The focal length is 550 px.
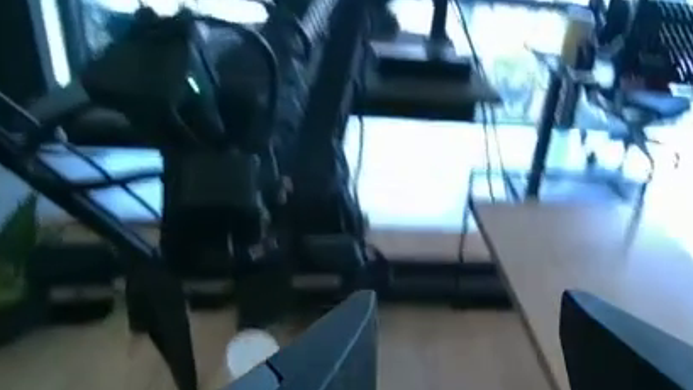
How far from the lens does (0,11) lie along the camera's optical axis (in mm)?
2872

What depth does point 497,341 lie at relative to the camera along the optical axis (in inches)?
22.99

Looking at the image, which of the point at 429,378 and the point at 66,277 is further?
the point at 66,277

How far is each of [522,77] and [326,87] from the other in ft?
11.48

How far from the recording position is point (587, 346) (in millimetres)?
86

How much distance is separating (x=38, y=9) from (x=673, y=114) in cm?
362.2

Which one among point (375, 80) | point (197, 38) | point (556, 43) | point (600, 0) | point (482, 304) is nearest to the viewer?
point (197, 38)

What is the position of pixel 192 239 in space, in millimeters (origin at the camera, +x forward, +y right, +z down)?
(341, -90, 27)

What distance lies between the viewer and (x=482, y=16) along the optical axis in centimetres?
357.2

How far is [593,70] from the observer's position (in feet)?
7.18

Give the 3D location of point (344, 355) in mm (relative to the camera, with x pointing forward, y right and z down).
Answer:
(76, 0, 22)

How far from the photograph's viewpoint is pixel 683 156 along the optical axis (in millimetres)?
3498

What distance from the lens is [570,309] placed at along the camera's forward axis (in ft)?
0.31

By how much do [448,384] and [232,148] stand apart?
321 millimetres

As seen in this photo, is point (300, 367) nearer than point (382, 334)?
Yes

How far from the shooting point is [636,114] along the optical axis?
10.844 feet

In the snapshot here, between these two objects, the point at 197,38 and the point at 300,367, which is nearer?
the point at 300,367

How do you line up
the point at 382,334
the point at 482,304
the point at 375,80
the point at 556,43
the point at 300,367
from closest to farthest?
the point at 300,367, the point at 382,334, the point at 482,304, the point at 375,80, the point at 556,43

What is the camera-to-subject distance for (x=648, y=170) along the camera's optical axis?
325.7 centimetres

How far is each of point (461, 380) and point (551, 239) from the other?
167mm

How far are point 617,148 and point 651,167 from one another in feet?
1.04

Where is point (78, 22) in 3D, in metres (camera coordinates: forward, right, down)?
(3.517, -1.555, -1.009)

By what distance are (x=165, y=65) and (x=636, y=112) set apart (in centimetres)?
359.0
